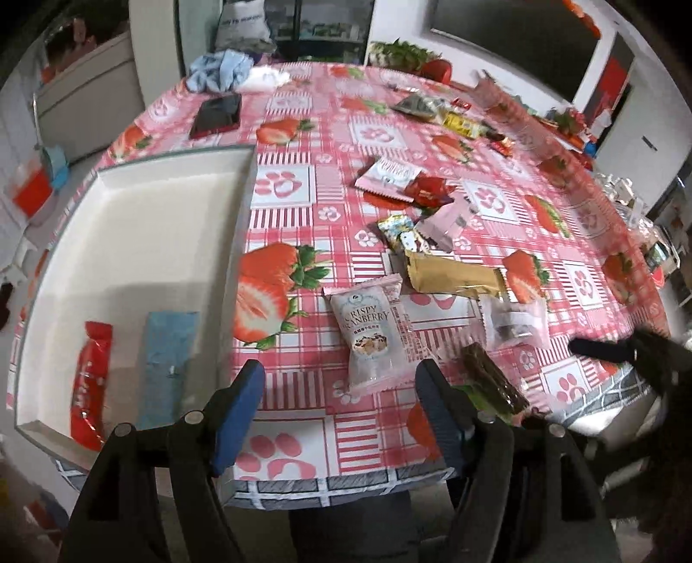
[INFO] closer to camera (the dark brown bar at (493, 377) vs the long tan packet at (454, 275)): The dark brown bar.
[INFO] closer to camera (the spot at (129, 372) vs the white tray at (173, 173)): The spot at (129, 372).
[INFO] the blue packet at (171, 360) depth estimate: 0.136m.
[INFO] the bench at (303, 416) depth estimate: 0.148m.
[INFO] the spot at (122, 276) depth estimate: 0.171m.
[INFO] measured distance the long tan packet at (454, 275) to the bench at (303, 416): 0.151m.
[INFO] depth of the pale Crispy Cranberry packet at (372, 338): 0.158m.
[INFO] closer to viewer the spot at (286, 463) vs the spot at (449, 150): The spot at (286, 463).
